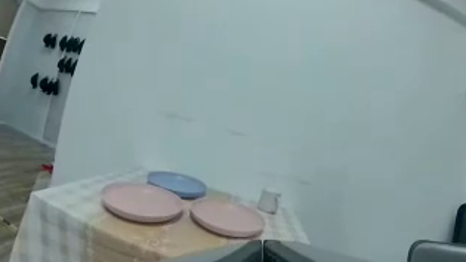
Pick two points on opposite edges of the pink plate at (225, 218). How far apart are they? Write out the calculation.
Physical size: about 22.8 cm
Opposite edges: (193, 207), (262, 230)
Apparent size = sqrt((262 - 193)^2 + (230 - 207)^2) = 73 px
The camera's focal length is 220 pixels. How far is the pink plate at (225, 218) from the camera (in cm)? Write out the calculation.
Distance = focal length * physical size / apparent size = 220 * 22.8 / 73 = 68.7 cm
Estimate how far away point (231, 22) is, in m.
1.049
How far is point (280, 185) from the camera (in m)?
1.032
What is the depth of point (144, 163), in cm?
102.4
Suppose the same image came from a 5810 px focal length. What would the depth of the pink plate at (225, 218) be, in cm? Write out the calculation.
Distance = focal length * physical size / apparent size = 5810 * 22.8 / 73 = 1814.6 cm
